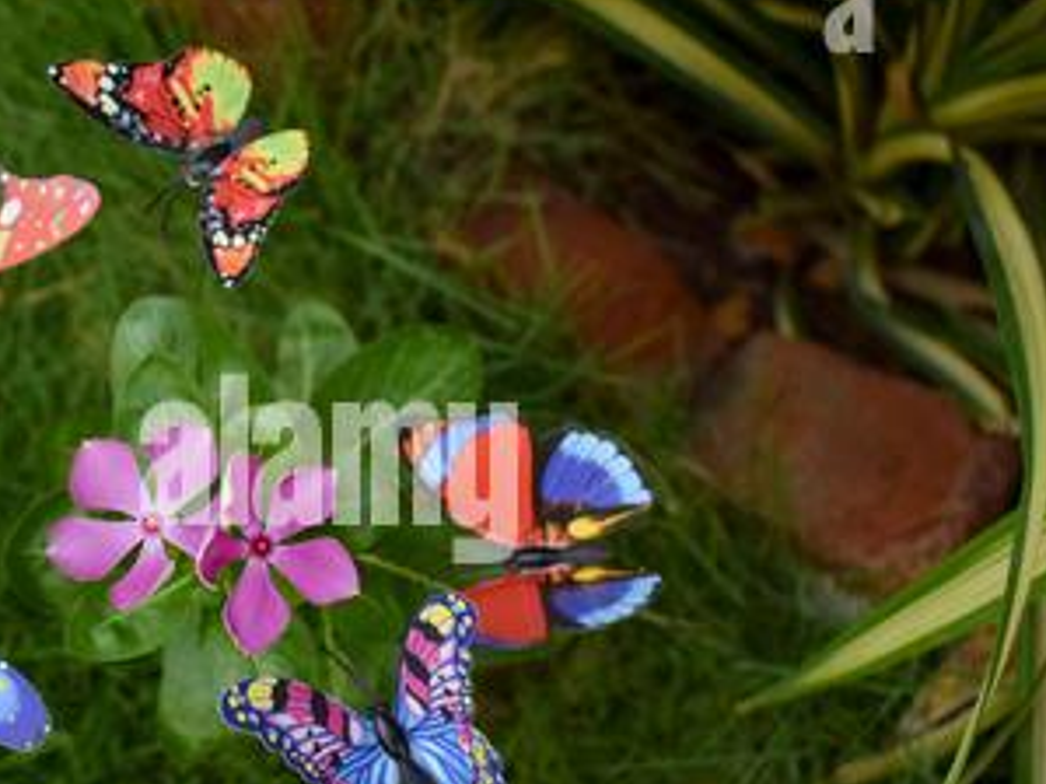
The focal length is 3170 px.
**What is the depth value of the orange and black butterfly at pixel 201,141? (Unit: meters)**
About 0.990 meters.

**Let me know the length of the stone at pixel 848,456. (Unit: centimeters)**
I'd say 11.7 centimeters.

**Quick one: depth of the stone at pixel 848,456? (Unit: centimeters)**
I'd say 117.0 centimeters.

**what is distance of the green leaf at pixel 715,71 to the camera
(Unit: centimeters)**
It's about 113.5 centimeters away.

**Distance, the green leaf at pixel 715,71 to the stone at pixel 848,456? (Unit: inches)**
Looks like 6.0 inches.

